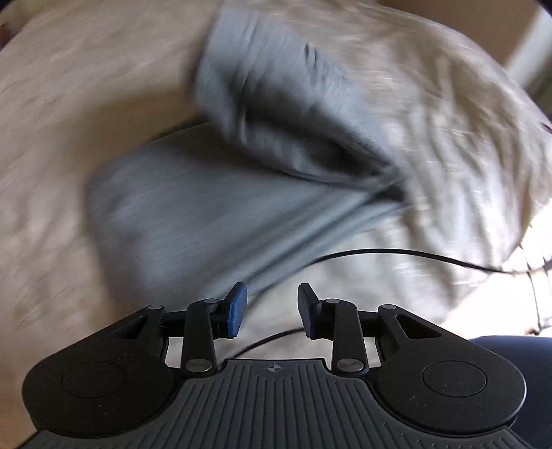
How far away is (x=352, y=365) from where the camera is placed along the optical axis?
0.201 ft

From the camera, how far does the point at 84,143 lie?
228 mm

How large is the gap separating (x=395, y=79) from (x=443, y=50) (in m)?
0.214

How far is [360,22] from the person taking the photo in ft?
1.645

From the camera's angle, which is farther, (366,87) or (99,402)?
(366,87)

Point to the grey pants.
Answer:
(214, 214)

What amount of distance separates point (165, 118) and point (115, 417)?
30.1 centimetres

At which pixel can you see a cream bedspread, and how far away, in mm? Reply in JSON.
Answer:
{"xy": [69, 137], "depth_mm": 222}

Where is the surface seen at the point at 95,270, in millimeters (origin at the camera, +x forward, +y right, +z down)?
(196, -173, 35)

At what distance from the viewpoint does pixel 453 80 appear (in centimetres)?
38.0

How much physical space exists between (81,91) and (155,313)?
37.9 cm

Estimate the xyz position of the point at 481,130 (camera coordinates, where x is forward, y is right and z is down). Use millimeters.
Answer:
(356, 394, -200)

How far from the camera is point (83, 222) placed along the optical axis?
0.672 feet

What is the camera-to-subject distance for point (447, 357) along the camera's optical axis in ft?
0.187

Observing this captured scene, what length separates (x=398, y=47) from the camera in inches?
17.67

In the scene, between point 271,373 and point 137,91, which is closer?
point 271,373

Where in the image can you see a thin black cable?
(396, 251)

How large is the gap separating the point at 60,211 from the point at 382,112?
43.9cm

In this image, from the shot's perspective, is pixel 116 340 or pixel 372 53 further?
pixel 372 53

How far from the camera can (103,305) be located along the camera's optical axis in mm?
188
